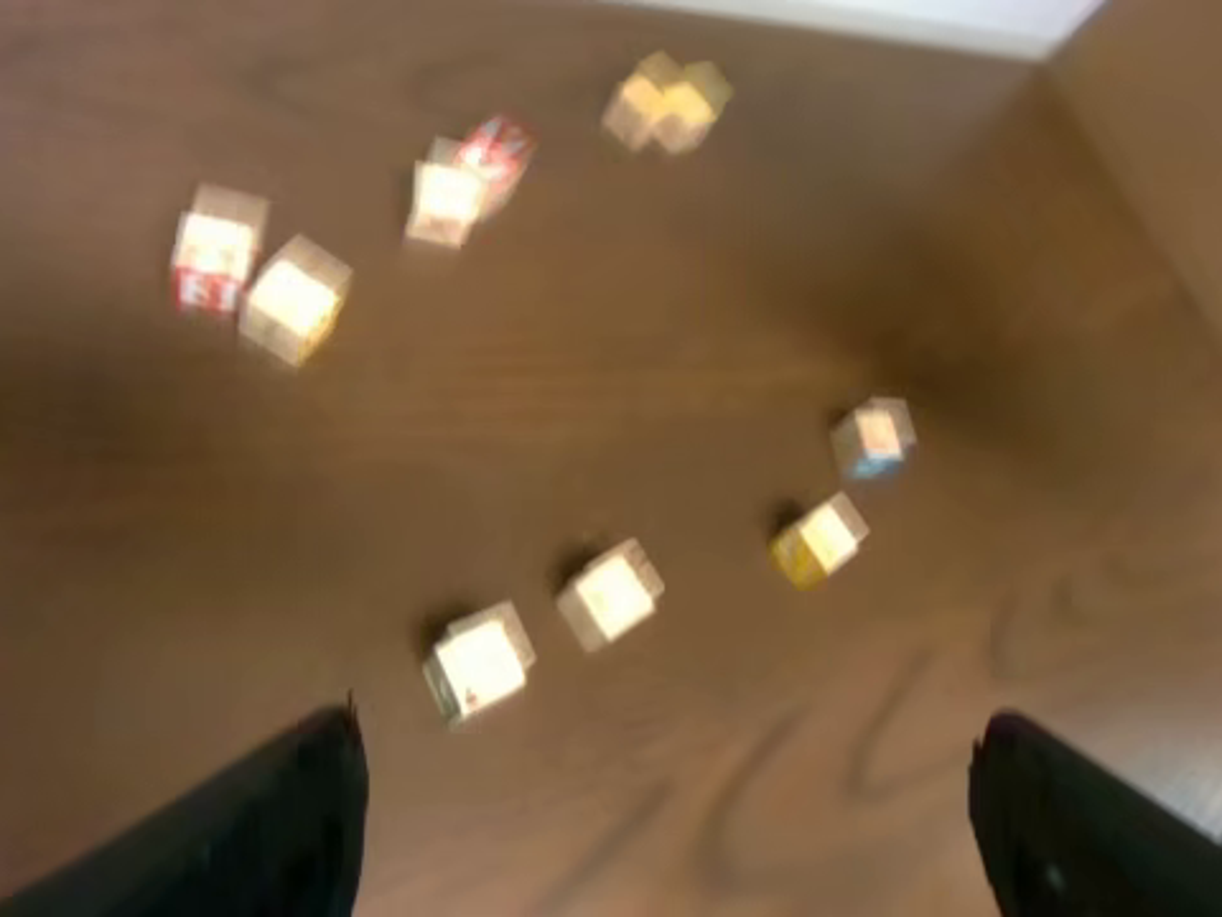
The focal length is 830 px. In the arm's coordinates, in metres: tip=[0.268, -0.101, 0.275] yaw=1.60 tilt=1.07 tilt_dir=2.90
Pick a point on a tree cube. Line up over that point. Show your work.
Tree cube: at (294, 304)
Spot straight below the gripper: (332, 897)
Offset right in the picture ≈ -0.071 m
Offset up in the picture ≈ 0.236 m
Picture right, in the arm's axes = (cos(yaw), sin(yaw)) = (cos(1.60), sin(1.60)) = (-0.029, 1.000)
Picture up, in the arm's axes = (-sin(yaw), cos(yaw)) = (-1.000, -0.029)
Move = offset right · picture right + offset up · picture up = -0.071 · (-0.029, 1.000) + 0.236 · (-1.000, -0.029) = (-0.234, -0.078) m
New position = tip + move = (0.268, -0.101) + (-0.234, -0.078) = (0.034, -0.179) m
Distance to move = √((-0.234)² + (-0.078)²) = 0.247 m
Lined up before the move (within 0.02 m)? 0.247 ≥ 0.02, so no
